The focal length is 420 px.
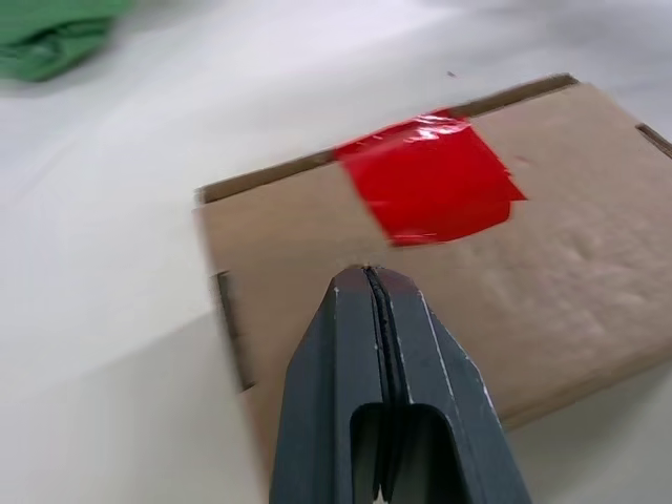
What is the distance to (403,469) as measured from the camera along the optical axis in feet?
0.206

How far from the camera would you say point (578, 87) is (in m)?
0.142

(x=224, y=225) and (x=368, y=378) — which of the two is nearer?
(x=368, y=378)

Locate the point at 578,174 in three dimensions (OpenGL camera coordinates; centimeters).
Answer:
(7.3, 2.3, -12.1)

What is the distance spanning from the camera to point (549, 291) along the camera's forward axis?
101 millimetres

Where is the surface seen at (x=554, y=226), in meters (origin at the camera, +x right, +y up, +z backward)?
(0.060, 0.007, -0.111)

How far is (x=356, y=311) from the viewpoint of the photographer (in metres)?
0.072

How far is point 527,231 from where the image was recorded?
0.364 feet

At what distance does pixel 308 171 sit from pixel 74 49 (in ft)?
0.886

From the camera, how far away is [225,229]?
12.1cm

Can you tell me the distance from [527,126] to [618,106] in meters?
0.033

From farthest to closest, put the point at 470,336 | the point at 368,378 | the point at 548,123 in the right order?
1. the point at 548,123
2. the point at 470,336
3. the point at 368,378

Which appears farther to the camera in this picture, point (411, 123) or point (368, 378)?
point (411, 123)

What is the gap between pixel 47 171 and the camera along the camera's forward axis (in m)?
0.243

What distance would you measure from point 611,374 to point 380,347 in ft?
0.202

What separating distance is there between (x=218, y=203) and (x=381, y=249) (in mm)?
53

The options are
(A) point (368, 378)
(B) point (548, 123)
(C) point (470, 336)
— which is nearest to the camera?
(A) point (368, 378)

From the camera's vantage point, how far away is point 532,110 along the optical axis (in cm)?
13.8

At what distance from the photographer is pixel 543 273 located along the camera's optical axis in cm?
10.3

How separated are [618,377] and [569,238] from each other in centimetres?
3.6

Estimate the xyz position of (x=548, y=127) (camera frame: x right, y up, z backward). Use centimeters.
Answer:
(7.0, 4.0, -13.3)

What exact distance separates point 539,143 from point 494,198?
0.029m

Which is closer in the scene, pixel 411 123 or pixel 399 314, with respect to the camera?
pixel 399 314
